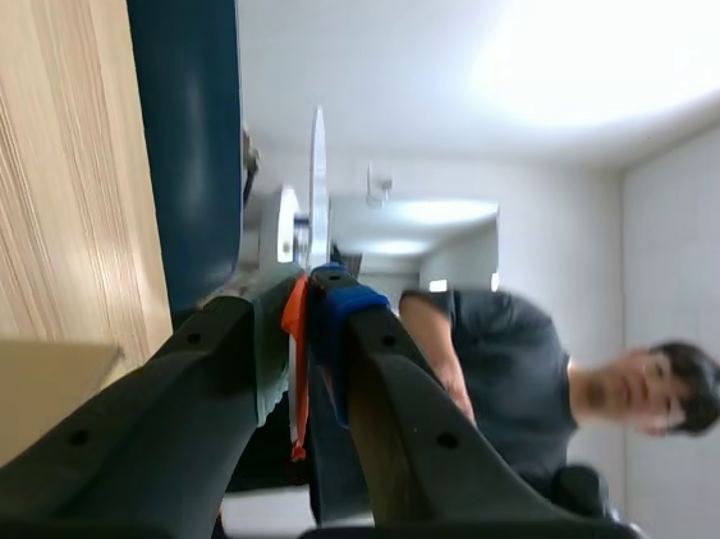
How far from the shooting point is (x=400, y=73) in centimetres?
183.8

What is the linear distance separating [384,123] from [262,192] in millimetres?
738

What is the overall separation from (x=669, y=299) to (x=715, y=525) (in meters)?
0.97

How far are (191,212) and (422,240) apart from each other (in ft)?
8.48

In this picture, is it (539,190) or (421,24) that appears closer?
(421,24)

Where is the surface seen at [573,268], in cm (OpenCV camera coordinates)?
(114.6, -0.3, 269.3)

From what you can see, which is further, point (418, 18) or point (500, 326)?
point (418, 18)

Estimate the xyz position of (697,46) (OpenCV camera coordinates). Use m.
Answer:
(1.087, -0.719, 1.604)

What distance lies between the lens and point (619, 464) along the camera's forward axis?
2641 mm

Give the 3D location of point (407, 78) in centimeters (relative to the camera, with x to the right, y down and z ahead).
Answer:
(17.6, -71.4, 186.8)

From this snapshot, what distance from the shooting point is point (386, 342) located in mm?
91

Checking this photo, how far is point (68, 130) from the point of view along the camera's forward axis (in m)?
0.33

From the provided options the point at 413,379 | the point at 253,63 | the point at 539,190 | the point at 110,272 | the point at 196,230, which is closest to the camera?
the point at 413,379

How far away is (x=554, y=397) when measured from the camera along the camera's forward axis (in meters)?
1.07

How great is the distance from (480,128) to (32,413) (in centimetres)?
232.5

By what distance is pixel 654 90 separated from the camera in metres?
1.88

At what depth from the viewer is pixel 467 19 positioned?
151.0 cm

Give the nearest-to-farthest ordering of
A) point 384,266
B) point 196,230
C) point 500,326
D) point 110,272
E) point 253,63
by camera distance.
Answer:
point 110,272, point 196,230, point 500,326, point 253,63, point 384,266

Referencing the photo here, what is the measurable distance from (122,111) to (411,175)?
2.34 m

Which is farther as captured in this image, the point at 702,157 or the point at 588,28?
the point at 702,157

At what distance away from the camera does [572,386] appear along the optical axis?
109.5 cm

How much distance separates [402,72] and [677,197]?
4.859ft

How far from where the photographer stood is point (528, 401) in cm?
106.2
